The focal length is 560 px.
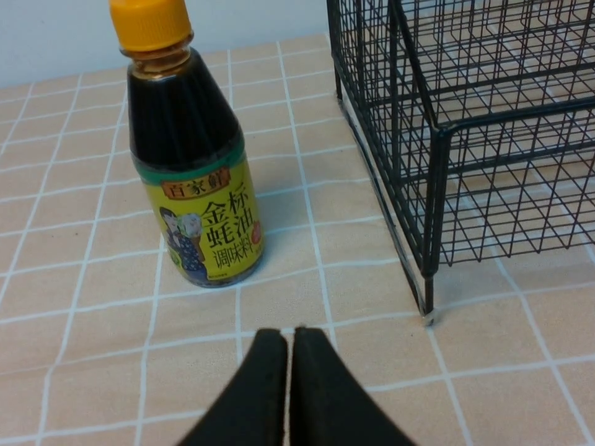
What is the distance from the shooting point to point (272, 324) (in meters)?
0.294

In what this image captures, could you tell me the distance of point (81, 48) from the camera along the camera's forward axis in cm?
54.5

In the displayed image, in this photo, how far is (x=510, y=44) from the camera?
1.623 feet

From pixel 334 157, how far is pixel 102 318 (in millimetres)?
192

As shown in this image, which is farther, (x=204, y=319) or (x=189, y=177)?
(x=204, y=319)

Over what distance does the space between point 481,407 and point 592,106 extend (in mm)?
132

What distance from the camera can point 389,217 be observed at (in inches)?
13.54

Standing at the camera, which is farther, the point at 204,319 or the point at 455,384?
the point at 204,319

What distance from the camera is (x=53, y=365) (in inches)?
11.34

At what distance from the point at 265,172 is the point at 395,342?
0.555 feet

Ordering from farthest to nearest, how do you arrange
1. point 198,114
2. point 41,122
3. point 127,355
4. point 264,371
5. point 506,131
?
1. point 41,122
2. point 506,131
3. point 127,355
4. point 198,114
5. point 264,371

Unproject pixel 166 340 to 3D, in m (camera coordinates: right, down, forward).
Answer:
(-0.070, 0.062, 0.294)

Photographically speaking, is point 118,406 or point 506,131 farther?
point 506,131

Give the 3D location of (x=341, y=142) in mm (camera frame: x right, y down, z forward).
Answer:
(32, -59, 415)

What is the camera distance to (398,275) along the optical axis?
31.1 centimetres

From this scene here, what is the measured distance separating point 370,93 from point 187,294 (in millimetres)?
163

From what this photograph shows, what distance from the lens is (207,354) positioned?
0.932ft

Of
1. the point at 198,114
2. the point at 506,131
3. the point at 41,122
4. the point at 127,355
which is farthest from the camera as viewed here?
the point at 41,122

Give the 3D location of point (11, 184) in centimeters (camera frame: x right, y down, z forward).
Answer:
(-21.8, -2.9, 42.1)

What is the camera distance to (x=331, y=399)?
0.085 meters

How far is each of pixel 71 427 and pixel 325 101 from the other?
311 millimetres

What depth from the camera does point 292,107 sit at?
0.462 meters

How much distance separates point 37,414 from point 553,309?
0.258m
